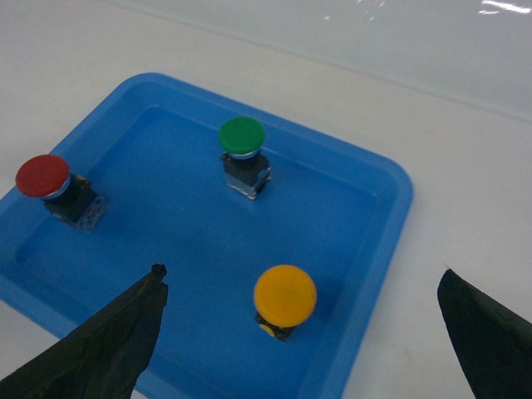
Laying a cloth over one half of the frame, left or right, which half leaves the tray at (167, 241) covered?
left
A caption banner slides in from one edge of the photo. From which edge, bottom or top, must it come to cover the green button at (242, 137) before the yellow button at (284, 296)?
top
